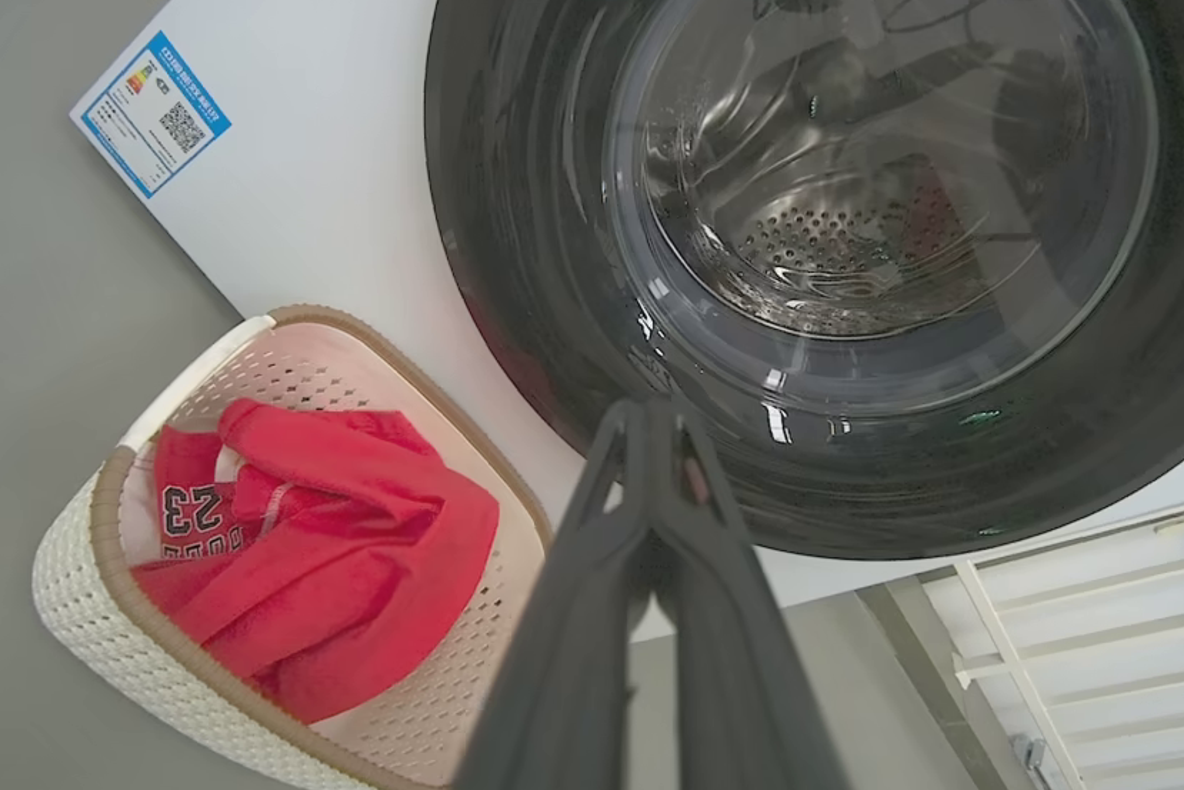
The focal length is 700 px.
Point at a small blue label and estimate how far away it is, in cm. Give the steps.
Position in the image: (153, 119)
Edge pixels: (119, 74), (193, 159)
Apparent size = sqrt((193 - 119)^2 + (159 - 74)^2) = 113 px
True size ≈ 6.7 cm
Depth = focal length * true size / apparent size = 700 * 6.7 / 113 = 41.5 cm
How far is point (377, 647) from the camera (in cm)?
35.4
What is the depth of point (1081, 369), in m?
0.375
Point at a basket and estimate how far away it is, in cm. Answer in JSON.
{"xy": [300, 357], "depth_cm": 43.9}
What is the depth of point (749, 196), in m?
0.424
